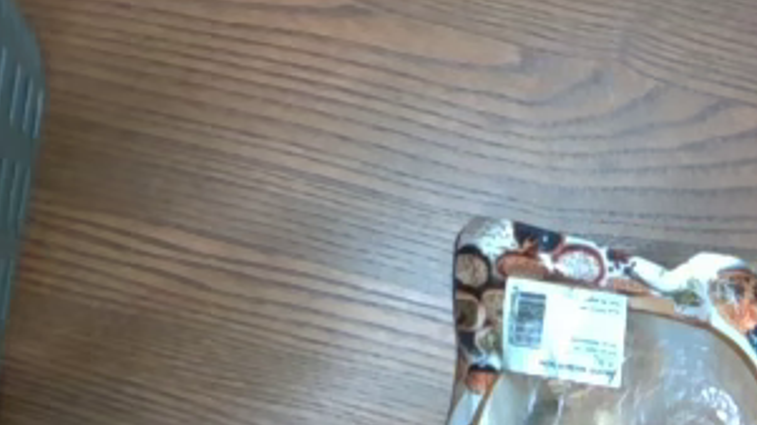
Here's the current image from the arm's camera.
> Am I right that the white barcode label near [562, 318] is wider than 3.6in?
No.
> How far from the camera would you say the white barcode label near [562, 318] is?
Roughly 34.0cm.
